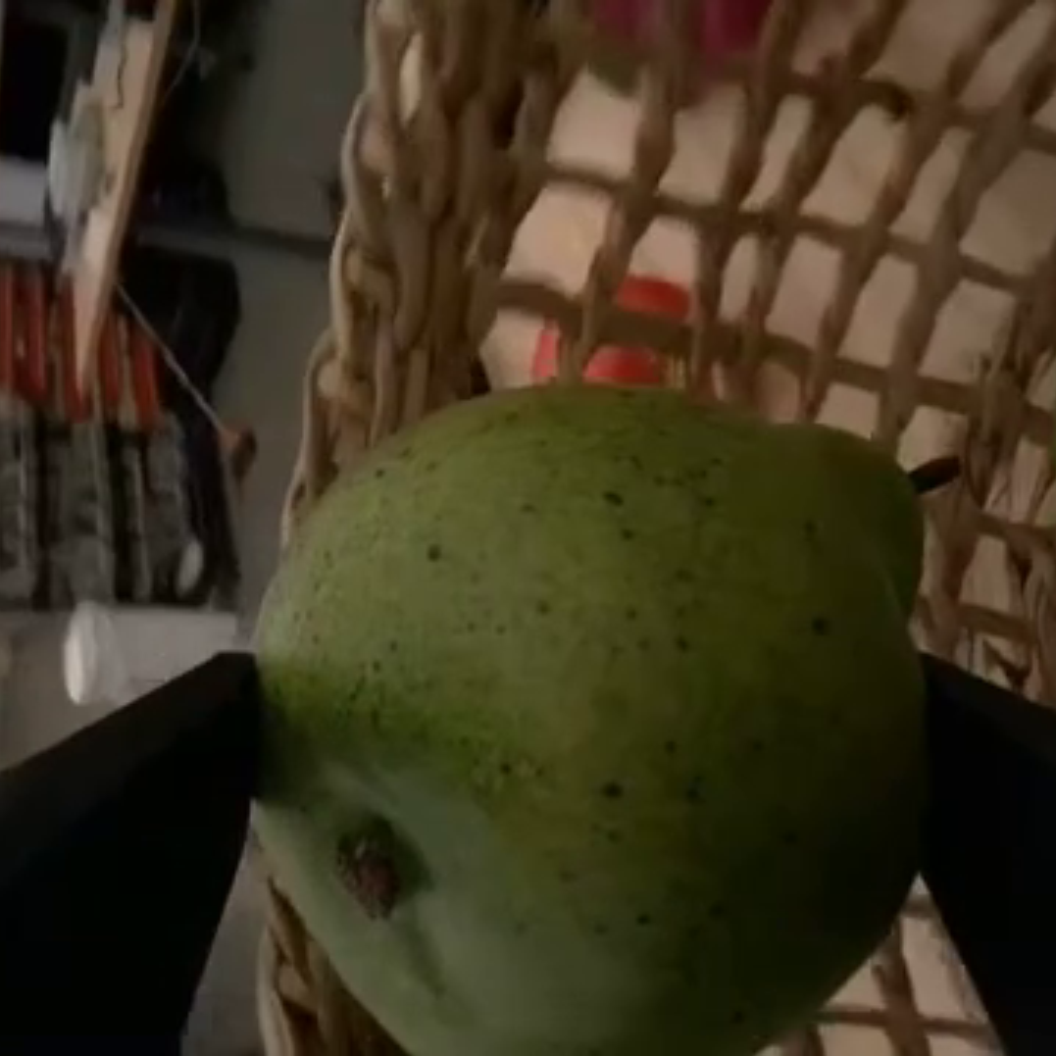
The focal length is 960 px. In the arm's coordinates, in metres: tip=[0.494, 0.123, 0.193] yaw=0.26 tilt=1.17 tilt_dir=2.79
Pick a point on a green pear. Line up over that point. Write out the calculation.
Green pear: at (583, 692)
Going straight down, the gripper lands at: (589, 704)
Gap right in the image ≈ 0.027 m
Gap up in the image ≈ 0.000 m
Image right, in the arm's axes = (cos(yaw), sin(yaw)) = (cos(0.26), sin(0.26)) = (0.966, 0.257)
Image up, in the arm's axes = (-sin(yaw), cos(yaw)) = (-0.257, 0.966)
Move = gap right · image right + gap up · image up = 0.027 · (0.966, 0.257) + 0.000 · (-0.257, 0.966) = (0.026, 0.007) m
Target = tip + move = (0.494, 0.123) + (0.026, 0.007) = (0.520, 0.130) m
Distance to move = √(0.026² + 0.007²) = 0.027 m
Already lined up (within 0.02 m)? 0.027 ≥ 0.02, so no
